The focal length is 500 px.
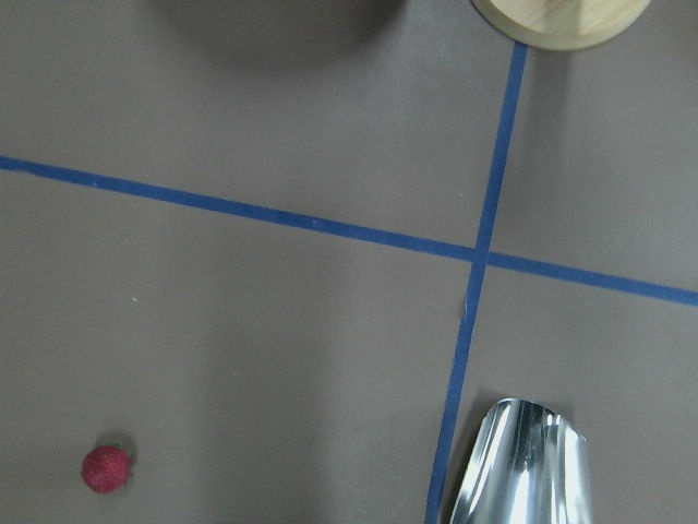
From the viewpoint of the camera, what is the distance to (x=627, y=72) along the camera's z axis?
0.347 metres

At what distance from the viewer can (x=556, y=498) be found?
33.6 centimetres

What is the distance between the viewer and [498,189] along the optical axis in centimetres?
34.9

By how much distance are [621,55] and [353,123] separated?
7.52 inches

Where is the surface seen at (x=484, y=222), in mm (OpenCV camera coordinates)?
(94, -26, 349)

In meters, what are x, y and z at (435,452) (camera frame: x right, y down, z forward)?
(0.060, 0.134, 0.350)

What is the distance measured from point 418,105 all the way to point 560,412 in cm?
23.3

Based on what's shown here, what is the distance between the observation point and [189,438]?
35.2cm

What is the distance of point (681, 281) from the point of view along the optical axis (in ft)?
1.141

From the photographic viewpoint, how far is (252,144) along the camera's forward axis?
1.150ft

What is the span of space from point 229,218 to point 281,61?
11.5 centimetres

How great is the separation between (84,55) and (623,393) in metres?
0.443

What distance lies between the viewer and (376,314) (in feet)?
1.149

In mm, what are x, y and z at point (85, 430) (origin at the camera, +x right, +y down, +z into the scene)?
(-185, 120, 352)

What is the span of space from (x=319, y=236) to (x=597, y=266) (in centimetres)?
19.4

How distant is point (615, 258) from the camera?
348 mm

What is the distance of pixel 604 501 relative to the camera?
34.9cm

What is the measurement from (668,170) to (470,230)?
14.3cm
